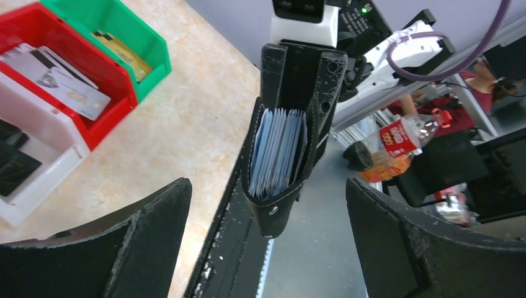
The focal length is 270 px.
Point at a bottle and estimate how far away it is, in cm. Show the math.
Position in the image: (384, 150)
Endpoints: (355, 170), (451, 118)
Apparent size = √((451 − 355)² + (170 − 118)²) = 109 px
Actual size ≈ 31.9 cm
Depth = focal length × actual size ÷ apparent size = 270 × 31.9 ÷ 109 = 79.0 cm
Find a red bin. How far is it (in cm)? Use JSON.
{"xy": [31, 26], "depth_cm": 37.5}
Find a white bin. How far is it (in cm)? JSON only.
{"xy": [55, 146], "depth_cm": 36.7}
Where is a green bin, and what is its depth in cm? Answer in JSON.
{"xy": [90, 15], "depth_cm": 47.3}
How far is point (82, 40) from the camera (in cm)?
38.8
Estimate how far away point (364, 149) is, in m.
0.905
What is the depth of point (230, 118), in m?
0.648
